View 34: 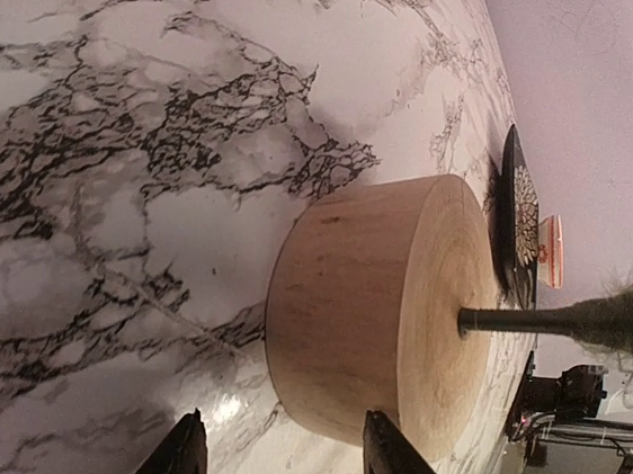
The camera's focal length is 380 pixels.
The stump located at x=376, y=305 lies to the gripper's right.
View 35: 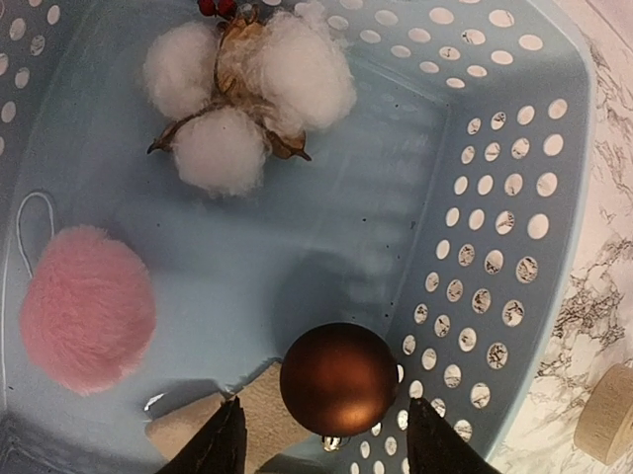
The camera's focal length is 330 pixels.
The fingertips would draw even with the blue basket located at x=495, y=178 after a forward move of 5.8 centimetres.
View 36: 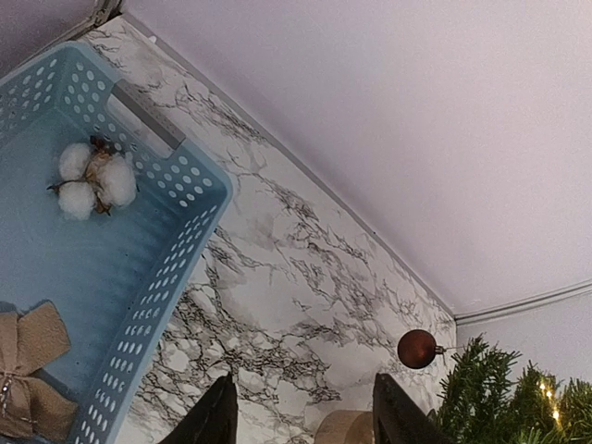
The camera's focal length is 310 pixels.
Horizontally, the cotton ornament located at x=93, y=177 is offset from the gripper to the left.
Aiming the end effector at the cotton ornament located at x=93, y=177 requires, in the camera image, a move up.
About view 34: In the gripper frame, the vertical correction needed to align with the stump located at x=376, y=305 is 2.9 centimetres up.
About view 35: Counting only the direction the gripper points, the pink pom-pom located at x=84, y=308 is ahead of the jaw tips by 0.7 centimetres.
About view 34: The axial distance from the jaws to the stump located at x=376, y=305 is 1.9 centimetres.
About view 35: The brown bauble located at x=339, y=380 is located 1.7 centimetres from the end effector's fingertips.
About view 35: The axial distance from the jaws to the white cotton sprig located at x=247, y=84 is 5.9 centimetres.
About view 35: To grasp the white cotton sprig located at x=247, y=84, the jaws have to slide left.
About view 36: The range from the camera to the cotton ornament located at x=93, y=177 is 23.2 centimetres.
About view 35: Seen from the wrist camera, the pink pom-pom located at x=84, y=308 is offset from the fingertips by 7.6 centimetres to the left.
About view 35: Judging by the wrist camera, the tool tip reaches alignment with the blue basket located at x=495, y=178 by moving up.
